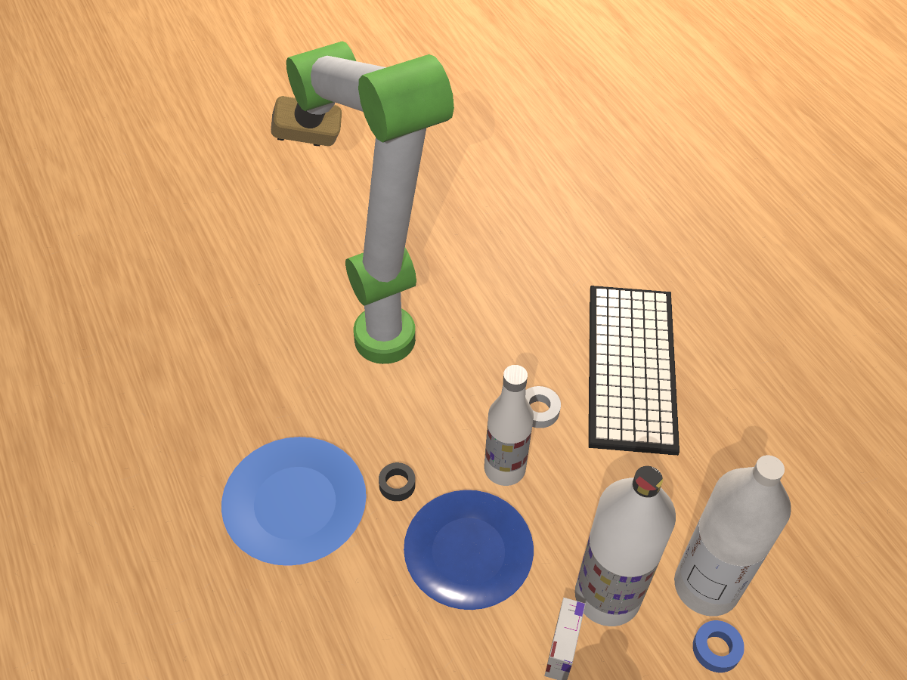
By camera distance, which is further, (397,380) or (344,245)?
(344,245)

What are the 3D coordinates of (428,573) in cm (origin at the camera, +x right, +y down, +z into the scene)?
(-3.2, 30.8, 132.1)

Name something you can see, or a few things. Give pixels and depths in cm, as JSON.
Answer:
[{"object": "keyboard", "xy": [632, 372], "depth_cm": 151.9}]

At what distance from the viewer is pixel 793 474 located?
4.697 feet

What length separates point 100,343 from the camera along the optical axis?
5.093ft

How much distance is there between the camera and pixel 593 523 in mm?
1166

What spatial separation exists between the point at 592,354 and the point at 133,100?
40.02 inches

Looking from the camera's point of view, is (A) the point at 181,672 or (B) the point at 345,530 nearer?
(A) the point at 181,672

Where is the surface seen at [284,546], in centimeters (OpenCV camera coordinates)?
(-22.7, 27.7, 134.2)

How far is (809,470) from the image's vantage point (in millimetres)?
1436

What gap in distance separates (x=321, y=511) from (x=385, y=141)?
0.543 m

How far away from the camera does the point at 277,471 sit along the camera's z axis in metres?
1.417

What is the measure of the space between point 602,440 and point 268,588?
511mm

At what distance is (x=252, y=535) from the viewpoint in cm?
135.0

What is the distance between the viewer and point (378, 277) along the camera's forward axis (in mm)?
1390

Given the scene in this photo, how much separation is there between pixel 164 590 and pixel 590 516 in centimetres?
58.1

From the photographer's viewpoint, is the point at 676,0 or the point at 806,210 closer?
the point at 806,210

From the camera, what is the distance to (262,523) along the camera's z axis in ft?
4.485
